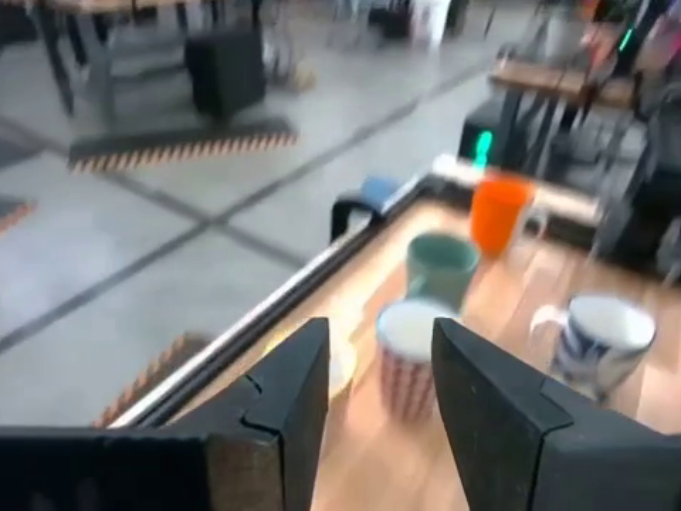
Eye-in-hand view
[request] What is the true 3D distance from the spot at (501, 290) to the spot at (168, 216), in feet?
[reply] 6.7
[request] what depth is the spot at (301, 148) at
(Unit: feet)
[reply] 10.0
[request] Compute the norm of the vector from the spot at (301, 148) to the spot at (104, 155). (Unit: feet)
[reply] 4.1
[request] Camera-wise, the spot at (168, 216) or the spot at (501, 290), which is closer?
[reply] spot at (501, 290)
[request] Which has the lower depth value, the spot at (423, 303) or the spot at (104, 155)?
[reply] spot at (423, 303)
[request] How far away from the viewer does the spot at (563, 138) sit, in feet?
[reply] 8.4
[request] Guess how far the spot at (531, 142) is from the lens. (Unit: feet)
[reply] 7.8
